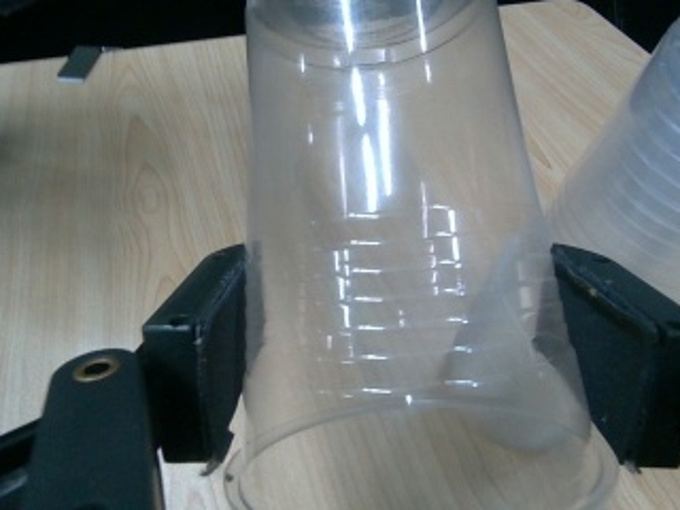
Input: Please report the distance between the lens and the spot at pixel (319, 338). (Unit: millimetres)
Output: 71 mm
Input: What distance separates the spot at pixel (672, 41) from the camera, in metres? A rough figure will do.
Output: 0.10 m
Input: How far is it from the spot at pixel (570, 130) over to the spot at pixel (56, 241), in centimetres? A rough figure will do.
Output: 38 cm
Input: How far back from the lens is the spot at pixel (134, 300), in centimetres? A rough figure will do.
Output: 26 cm
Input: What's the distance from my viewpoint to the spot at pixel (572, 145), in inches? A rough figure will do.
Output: 14 in
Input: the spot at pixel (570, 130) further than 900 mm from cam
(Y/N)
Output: N
